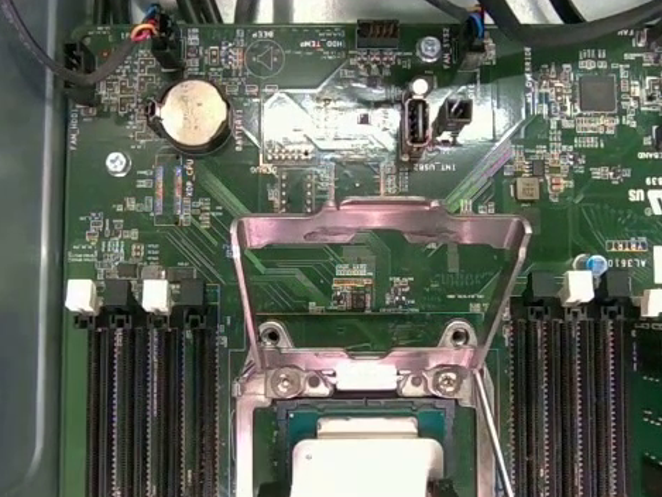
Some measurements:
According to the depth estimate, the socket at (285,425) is 15.8 cm from the camera.
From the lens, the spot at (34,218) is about 15.8 cm away.
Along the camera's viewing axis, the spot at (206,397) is 16.2 cm out.
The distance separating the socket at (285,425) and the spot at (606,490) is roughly 9.5 cm.
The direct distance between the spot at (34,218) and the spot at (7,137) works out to 2.3 cm.
